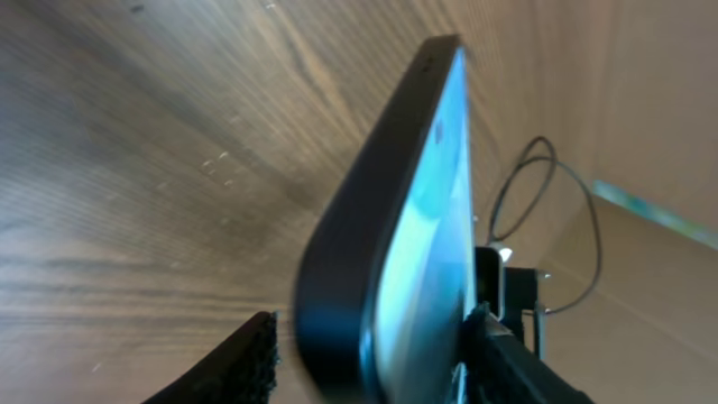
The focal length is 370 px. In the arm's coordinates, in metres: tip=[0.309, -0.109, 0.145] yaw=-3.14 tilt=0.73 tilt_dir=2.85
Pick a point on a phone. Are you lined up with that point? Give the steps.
Phone: pixel (385, 297)
Where the gripper would land if lowered straight down: (163, 126)
Gap right in the image ≈ -0.017 m, after correcting for the viewing angle (in raw pixels, the point is right of the landing spot)
Gap up in the image ≈ 0.053 m, after correcting for the viewing angle (in raw pixels, the point is below the landing spot)
Image right, in the arm's axes = (cos(yaw), sin(yaw)) = (cos(-3.14), sin(-3.14)) = (-1.000, -0.002)
Image up, in the arm's axes = (-sin(yaw), cos(yaw)) = (0.002, -1.000)
Move = gap right × image right + gap up × image up = -0.017 × (-1.000, -0.002) + 0.053 × (0.002, -1.000) = (0.017, -0.053) m
Goal = tip + move = (0.309, -0.109) + (0.017, -0.053) = (0.326, -0.162) m
Length of the move = √(0.017² + (-0.053)²) = 0.056 m
Lined up (within 0.02 m)? 0.056 ≥ 0.02, so no
